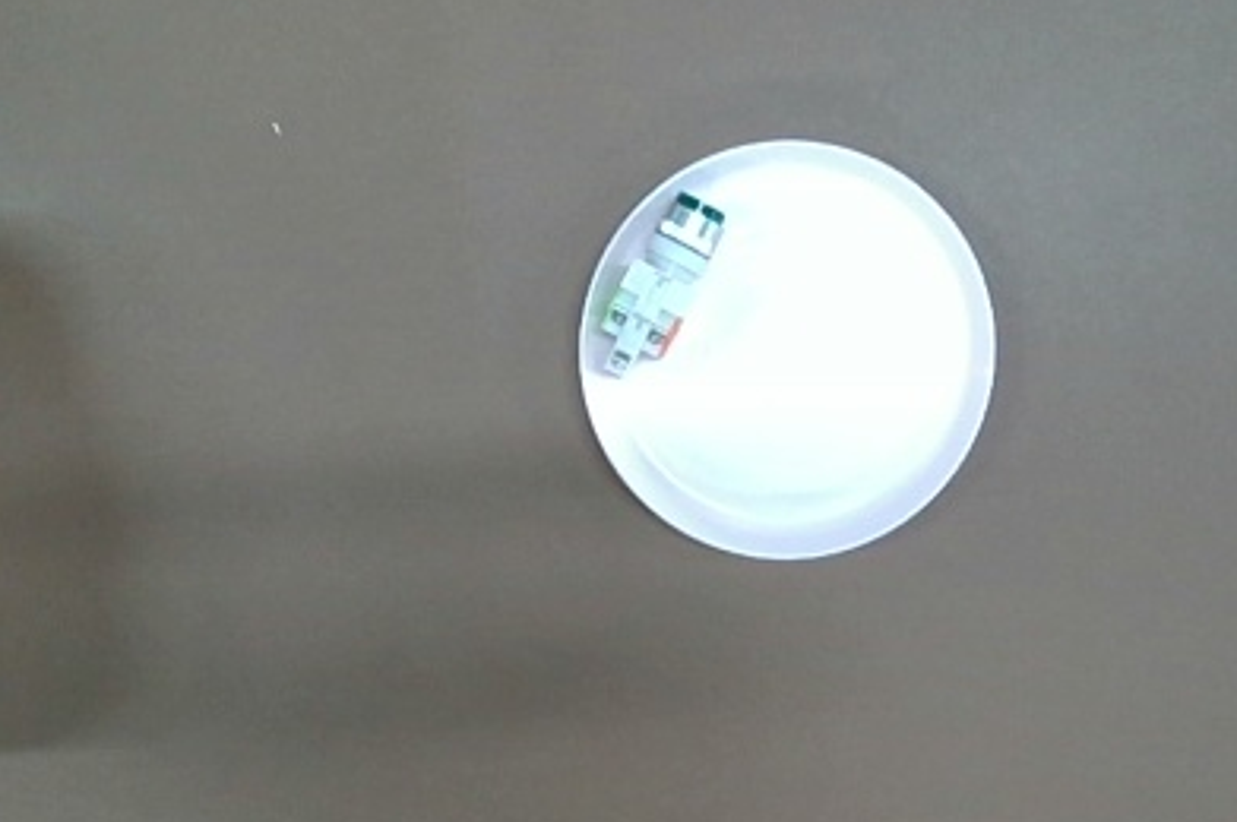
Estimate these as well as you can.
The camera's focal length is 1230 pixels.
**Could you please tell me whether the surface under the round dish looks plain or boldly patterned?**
It looks plain, with no bold pattern on it.

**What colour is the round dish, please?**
The round dish is white.

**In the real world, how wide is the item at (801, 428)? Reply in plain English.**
roughly 18.5 cm

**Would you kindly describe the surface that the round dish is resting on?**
A flat, greyish-brown surface

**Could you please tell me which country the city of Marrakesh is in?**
Morocco

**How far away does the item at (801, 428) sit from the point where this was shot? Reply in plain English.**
56.5 cm or so.

